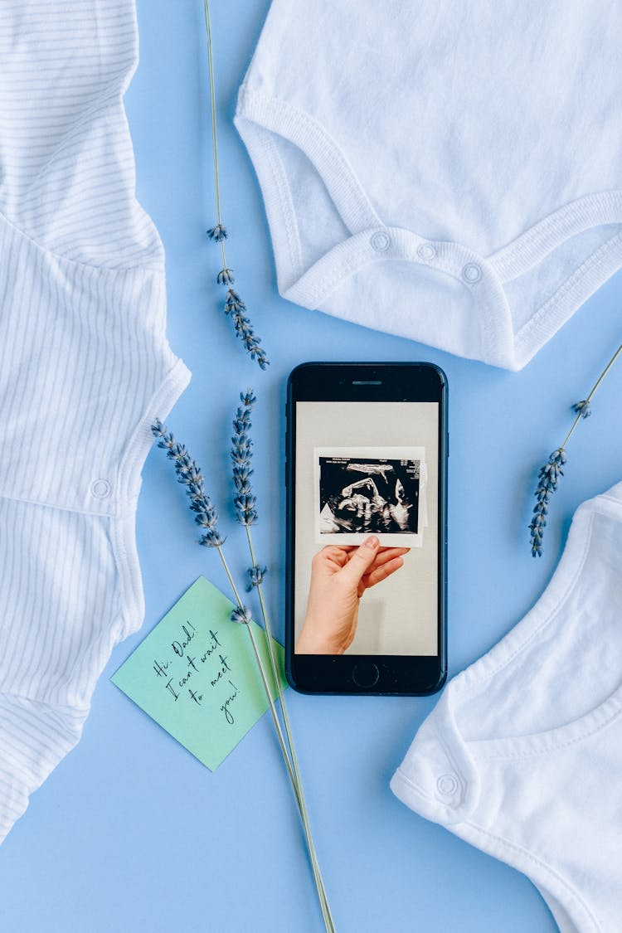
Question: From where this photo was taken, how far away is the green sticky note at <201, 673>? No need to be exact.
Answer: 44 cm from the camera.

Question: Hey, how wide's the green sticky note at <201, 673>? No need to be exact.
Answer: Around 8 cm across.

